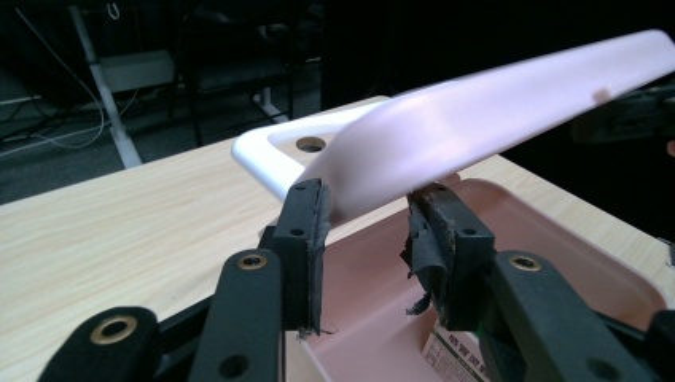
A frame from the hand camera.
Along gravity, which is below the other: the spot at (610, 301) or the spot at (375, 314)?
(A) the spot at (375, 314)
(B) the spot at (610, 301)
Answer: (A)
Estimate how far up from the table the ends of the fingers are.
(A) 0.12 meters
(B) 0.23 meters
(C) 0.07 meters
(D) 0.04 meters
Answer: (B)
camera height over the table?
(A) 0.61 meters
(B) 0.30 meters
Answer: (B)
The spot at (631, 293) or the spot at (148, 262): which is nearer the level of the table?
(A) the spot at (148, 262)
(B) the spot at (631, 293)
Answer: (A)
